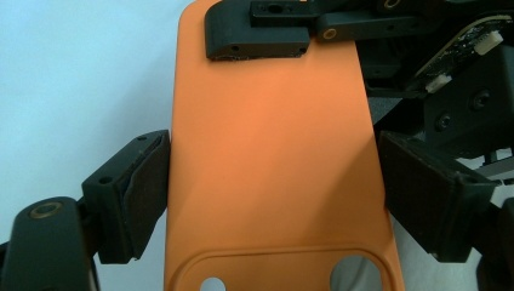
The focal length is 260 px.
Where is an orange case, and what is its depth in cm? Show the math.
Pixel: (277, 210)
Opposite edges: (172, 145), (375, 145)
Size in pixels = 375 - 172 = 203 px
True size: about 6.9 cm
Distance from the camera = focal length * true size / size in pixels = 260 * 6.9 / 203 = 8.8 cm
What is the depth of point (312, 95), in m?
0.09
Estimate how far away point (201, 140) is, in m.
0.09
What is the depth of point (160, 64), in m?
0.21
